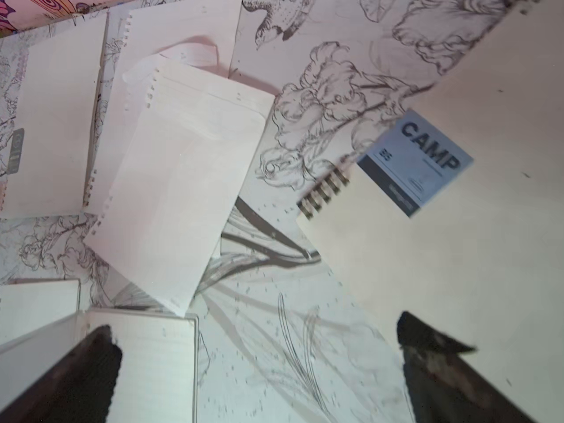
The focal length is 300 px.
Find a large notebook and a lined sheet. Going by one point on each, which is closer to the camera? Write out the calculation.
Large notebook: at (154, 234), depth ≈ 31.3 cm
Lined sheet: at (45, 190), depth ≈ 39.6 cm
Compare the depths: 31.3 < 39.6
Closer: large notebook
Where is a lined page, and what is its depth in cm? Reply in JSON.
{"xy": [151, 409], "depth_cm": 27.6}
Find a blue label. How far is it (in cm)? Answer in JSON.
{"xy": [413, 161], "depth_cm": 22.0}
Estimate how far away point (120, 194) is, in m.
0.346
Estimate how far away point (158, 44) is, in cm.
37.1
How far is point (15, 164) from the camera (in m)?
0.441
